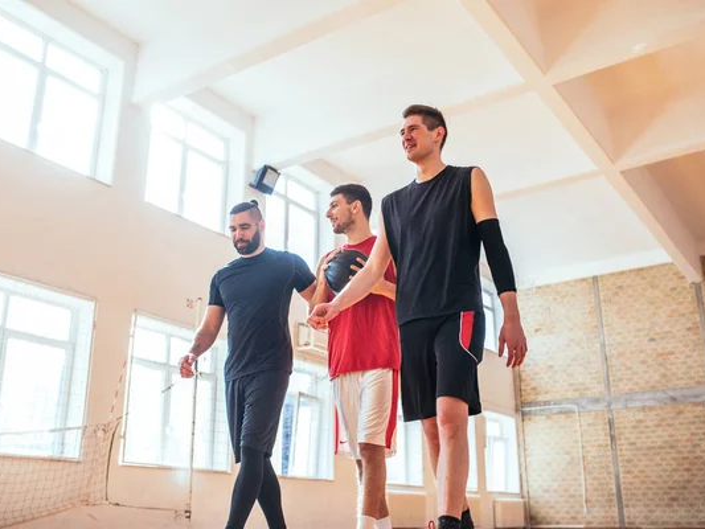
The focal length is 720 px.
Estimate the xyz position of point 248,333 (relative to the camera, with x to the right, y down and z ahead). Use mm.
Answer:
(-535, 355, 3686)

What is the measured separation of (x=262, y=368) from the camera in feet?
11.7

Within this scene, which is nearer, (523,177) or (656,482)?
(523,177)

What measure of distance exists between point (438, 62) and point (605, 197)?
484 cm

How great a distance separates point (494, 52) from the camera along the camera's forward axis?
7.74m

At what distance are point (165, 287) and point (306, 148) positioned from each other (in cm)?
252

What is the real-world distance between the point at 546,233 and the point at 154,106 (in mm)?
7787

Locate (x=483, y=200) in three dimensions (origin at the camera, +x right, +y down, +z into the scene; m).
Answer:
(0.47, -0.23, 2.57)

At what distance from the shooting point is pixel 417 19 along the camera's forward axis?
7488 mm

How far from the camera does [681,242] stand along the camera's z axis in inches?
472

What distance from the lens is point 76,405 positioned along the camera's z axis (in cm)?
625

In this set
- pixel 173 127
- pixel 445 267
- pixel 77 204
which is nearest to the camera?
pixel 445 267

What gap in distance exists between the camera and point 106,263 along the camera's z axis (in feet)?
22.2

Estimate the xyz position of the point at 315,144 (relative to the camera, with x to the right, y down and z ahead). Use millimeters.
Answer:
(-445, -1437, 8660)

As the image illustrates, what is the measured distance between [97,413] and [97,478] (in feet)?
1.82

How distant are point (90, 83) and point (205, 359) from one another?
3.09 meters

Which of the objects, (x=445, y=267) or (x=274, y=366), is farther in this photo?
(x=274, y=366)

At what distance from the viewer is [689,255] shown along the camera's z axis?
1244 centimetres

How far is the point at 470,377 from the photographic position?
2.35m

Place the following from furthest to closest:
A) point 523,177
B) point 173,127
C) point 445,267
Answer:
point 523,177 → point 173,127 → point 445,267

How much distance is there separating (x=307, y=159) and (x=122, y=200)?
2567mm

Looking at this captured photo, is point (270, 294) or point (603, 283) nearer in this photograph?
point (270, 294)

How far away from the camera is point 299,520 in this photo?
8486 mm
